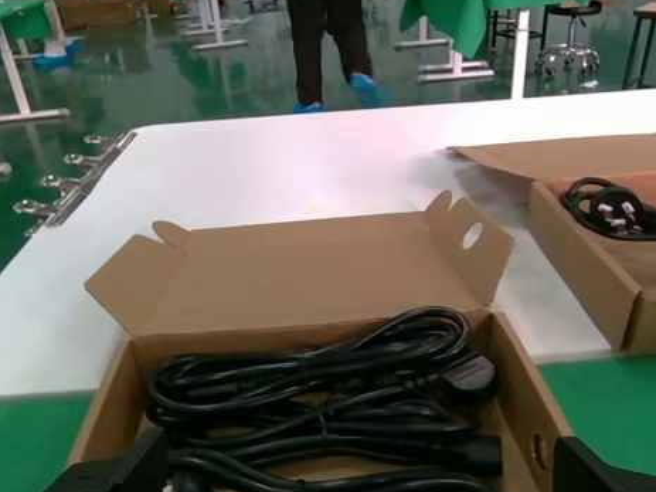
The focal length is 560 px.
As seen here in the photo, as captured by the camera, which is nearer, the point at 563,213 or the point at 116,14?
the point at 563,213

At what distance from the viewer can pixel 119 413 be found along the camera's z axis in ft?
1.048

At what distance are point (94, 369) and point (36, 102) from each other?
13.612 feet

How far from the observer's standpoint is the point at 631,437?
0.318 meters

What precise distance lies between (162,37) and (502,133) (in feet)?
18.563

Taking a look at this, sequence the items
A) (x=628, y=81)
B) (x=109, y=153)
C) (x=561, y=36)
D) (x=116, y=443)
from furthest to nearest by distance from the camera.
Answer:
(x=561, y=36) > (x=628, y=81) > (x=109, y=153) > (x=116, y=443)

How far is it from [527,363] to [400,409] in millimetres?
74

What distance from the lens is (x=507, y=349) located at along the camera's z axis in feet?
1.071

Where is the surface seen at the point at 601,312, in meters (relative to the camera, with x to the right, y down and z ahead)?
(0.192, 0.047, 0.387)

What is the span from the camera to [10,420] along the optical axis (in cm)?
35.9

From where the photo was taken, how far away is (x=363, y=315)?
0.360 m

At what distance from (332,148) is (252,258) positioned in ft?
0.957

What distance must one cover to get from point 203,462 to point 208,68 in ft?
14.727

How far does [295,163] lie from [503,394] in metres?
0.428

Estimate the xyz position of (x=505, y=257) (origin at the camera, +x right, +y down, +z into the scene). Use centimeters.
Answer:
(11.6, 0.7, 36.2)

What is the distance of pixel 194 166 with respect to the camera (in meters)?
0.700

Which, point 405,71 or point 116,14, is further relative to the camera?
point 116,14

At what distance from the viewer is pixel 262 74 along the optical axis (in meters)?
4.119

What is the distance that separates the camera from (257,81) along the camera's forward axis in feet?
13.024

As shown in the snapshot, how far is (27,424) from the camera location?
13.99 inches

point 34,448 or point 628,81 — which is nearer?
point 34,448

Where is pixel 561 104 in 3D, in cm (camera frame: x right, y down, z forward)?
(34.0, -20.6, 79.5)

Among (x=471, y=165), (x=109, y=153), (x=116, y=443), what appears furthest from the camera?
(x=109, y=153)
